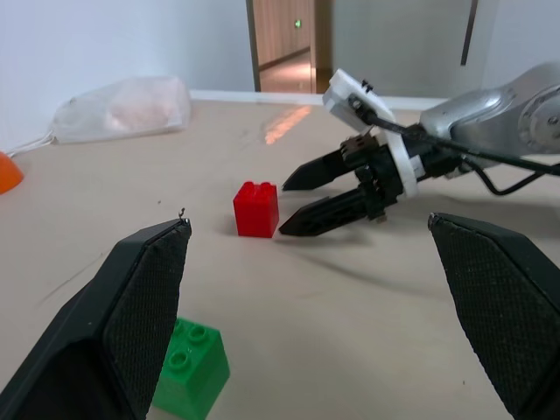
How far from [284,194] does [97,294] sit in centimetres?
30.9

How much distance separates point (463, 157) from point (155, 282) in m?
0.264

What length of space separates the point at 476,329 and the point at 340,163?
0.852 ft

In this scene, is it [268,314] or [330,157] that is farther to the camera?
[330,157]

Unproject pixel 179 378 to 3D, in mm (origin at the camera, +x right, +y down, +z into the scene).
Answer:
(-48, 80, 160)

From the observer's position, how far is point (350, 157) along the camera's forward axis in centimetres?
27.7

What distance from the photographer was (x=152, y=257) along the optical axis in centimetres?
7.5

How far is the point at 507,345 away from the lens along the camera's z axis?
68mm

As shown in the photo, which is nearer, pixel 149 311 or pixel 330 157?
pixel 149 311

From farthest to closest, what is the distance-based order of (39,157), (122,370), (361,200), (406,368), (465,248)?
1. (39,157)
2. (361,200)
3. (406,368)
4. (465,248)
5. (122,370)

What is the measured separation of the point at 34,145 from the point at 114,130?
0.146 meters

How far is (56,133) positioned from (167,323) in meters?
0.647

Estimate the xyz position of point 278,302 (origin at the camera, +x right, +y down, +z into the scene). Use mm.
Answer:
(-2, 65, 242)

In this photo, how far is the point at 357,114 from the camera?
264 millimetres

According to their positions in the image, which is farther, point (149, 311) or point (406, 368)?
point (406, 368)

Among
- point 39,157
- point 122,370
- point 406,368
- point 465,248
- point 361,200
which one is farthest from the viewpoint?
point 39,157

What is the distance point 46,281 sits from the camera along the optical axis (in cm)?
28.3

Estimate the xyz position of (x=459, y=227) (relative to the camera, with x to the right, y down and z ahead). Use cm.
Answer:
(4.5, 0.5, 8.7)

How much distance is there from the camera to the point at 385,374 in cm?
18.9

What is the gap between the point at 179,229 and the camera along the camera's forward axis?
0.310 ft

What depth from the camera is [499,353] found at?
0.071 m

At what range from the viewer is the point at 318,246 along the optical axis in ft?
0.957

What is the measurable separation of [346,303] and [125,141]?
0.502 meters
